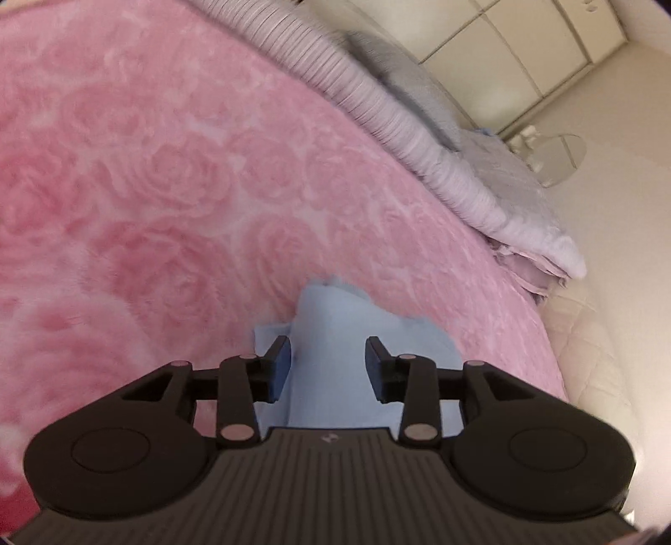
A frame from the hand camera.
What's the z-distance of the pink rose-patterned bedspread at x=147, y=189 from the camera?
a. 33 mm
b. 210 mm
c. 113 mm
d. 61 mm
-> b
Estimate the distance from the camera to the point at x=65, y=232.
a. 17 mm
b. 34 mm
c. 142 mm
d. 69 mm
-> c
Is the lilac ribbed quilt at x=399, y=126 less than 840 mm from the camera?
a. No
b. Yes
-> b
How much farther from the camera is the point at x=499, y=159 than the point at x=120, y=78?
a. 1306 mm
b. 1988 mm
c. 858 mm
-> c
